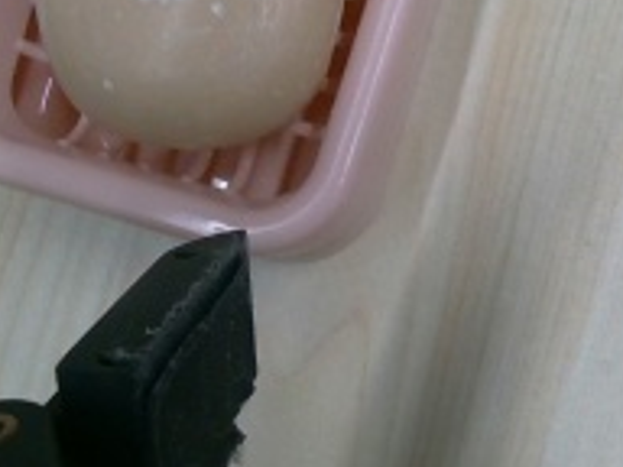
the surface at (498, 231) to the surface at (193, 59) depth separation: 0.030 m
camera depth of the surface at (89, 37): 0.124 m
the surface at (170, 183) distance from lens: 0.136 m
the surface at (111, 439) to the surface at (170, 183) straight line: 0.072 m
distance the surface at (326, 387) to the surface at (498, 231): 0.051 m
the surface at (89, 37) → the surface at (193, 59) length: 0.018 m
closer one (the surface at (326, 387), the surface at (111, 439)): the surface at (111, 439)
